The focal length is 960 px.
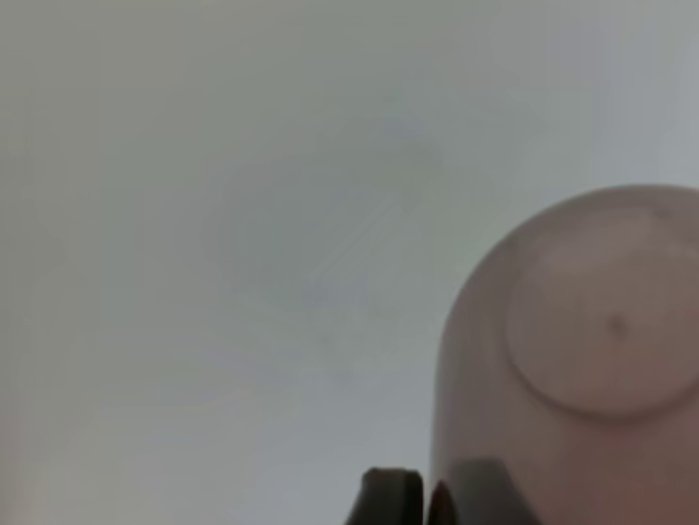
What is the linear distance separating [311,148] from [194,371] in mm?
84

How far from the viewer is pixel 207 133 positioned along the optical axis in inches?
11.79

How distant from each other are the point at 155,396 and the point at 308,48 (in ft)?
0.410

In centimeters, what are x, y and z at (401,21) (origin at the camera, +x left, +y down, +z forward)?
(-1.5, -7.1, 28.3)

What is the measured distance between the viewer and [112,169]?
0.307m

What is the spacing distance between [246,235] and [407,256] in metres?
0.051

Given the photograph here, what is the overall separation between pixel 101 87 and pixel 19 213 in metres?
0.050

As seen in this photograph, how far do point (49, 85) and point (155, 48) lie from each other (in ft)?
0.118

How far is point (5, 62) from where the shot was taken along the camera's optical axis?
30.3 centimetres

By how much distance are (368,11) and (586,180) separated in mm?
82

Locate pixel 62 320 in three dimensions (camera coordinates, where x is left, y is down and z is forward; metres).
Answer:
(0.094, 0.019, 0.321)

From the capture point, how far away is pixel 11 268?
0.320 meters

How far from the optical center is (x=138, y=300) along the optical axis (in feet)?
1.036

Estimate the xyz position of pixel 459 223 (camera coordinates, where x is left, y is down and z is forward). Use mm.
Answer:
(-34, -12, 295)

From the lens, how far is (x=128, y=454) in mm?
329

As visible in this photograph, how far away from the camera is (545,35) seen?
27.8 cm

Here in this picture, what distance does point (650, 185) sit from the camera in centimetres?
28.4

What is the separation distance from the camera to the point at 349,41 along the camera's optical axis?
28.6 cm
